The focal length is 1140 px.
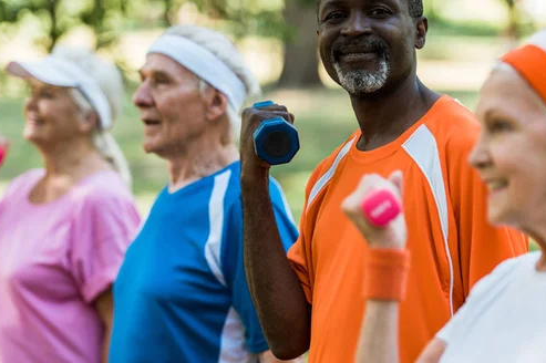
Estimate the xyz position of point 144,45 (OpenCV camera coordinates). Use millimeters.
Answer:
(-3793, -4006, 33519)

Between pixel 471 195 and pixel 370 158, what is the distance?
34 centimetres

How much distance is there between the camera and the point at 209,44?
4196 millimetres

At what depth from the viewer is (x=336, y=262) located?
283 cm

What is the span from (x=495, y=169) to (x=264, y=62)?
32.0m

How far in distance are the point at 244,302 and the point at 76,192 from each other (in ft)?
3.76

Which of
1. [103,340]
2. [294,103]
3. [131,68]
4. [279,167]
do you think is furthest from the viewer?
[294,103]

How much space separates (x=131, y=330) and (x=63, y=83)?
4.57ft

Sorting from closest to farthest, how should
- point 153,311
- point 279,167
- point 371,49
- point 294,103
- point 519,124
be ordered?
point 519,124
point 371,49
point 153,311
point 279,167
point 294,103

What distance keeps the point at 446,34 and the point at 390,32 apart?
1833 inches

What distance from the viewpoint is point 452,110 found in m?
2.83

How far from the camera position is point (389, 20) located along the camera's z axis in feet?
9.65

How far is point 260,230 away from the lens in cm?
305

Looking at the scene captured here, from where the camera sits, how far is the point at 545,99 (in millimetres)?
2038

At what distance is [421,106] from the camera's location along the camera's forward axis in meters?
2.92

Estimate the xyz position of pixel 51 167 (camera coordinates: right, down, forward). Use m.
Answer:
(-0.92, -0.06, 4.73)

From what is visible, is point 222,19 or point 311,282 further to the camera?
point 222,19

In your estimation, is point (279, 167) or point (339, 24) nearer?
point (339, 24)

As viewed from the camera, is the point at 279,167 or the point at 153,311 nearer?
the point at 153,311

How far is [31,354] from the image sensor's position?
436 cm

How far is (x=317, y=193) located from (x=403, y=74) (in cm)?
39

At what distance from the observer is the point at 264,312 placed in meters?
3.06

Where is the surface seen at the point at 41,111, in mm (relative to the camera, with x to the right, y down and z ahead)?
(-968, -294, 4747)
